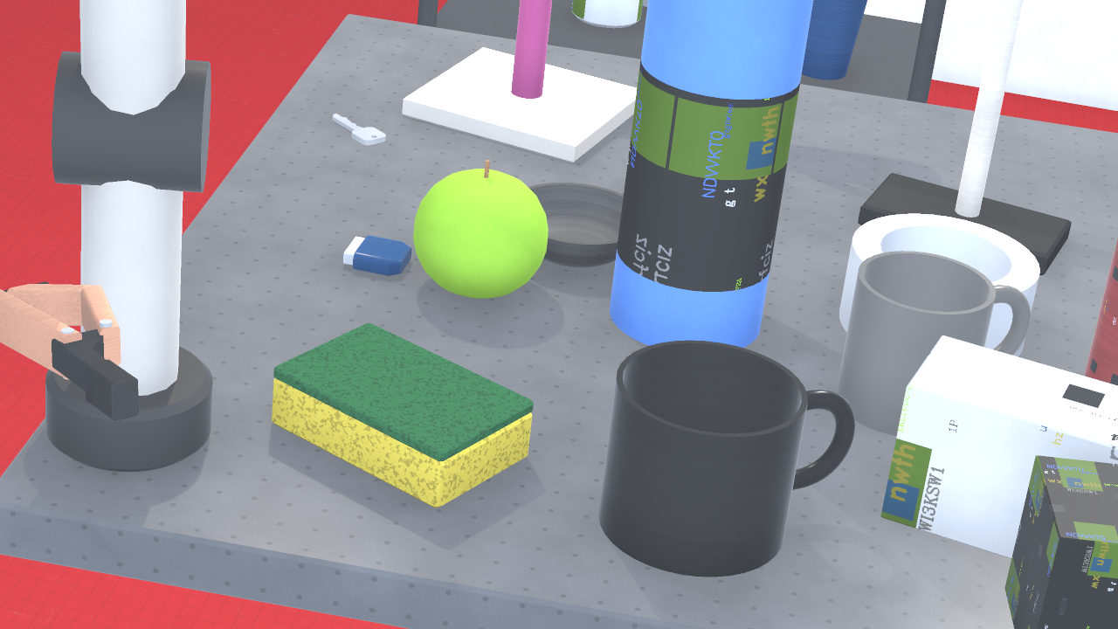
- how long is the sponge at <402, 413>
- About 12 centimeters, I think.
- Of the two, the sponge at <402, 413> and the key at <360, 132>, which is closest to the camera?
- Looks like the sponge.
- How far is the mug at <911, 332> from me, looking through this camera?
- Looks like 118 centimeters.
